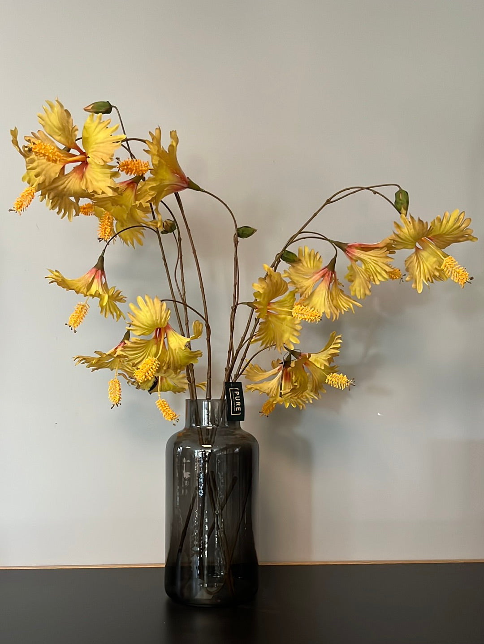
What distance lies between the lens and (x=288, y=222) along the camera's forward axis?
3.84 feet

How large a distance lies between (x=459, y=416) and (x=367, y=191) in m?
0.45

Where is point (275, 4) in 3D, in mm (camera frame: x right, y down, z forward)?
(64, -600, 1189)

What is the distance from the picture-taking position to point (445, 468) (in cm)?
116

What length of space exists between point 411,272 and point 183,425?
18.6 inches

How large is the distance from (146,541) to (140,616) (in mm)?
240

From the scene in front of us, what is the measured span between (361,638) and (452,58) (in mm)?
1037

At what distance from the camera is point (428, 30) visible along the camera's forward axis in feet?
4.00

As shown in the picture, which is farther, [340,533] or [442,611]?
[340,533]

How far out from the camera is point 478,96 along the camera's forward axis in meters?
1.22

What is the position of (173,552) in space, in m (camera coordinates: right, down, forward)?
(-0.10, 0.34, 0.92)

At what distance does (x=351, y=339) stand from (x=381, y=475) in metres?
0.25

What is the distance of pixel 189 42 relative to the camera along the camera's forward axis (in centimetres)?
117

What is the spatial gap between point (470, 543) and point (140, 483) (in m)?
0.61

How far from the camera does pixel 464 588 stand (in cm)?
99

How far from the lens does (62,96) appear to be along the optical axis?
45.0 inches

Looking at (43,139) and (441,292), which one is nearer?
(43,139)

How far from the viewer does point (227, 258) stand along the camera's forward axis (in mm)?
1146

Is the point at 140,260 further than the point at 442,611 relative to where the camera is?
Yes

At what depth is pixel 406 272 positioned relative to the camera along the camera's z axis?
3.80 ft

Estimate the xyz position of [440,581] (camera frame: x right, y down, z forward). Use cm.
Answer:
(32, 42, 102)
